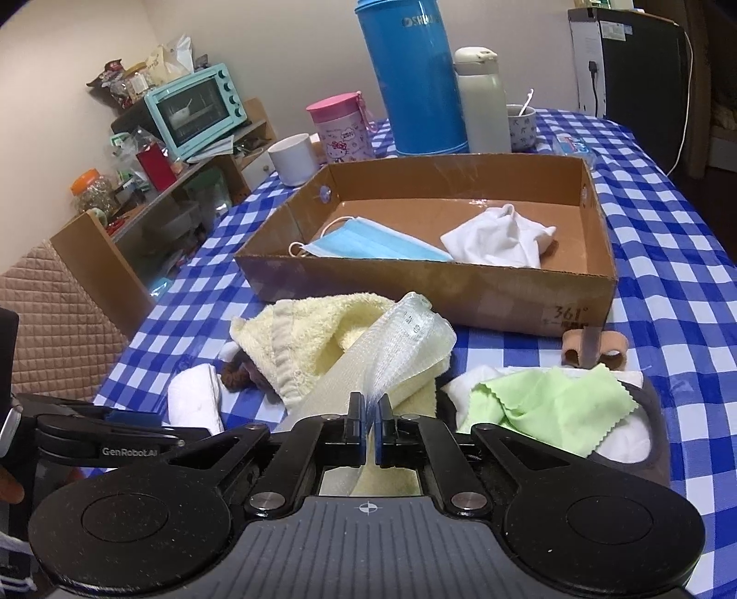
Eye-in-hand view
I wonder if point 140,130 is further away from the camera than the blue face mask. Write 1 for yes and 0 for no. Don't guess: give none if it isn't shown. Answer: 1
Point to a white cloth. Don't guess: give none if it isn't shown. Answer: 498,240
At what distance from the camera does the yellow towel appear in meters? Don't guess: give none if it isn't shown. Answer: 0.228
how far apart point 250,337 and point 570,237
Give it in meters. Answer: 0.323
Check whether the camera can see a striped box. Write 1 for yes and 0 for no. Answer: 0
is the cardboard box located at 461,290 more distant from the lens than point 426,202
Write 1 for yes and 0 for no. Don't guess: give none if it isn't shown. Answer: 0
